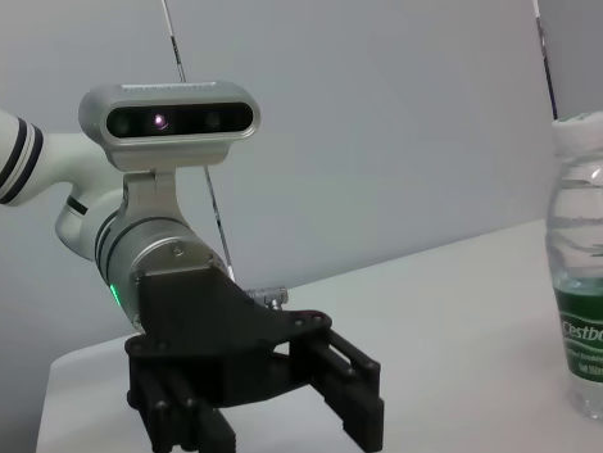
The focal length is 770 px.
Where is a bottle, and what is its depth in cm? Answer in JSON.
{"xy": [592, 271], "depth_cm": 43.4}
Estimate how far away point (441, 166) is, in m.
0.88
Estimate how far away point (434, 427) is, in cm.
49.8
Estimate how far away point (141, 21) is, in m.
0.81
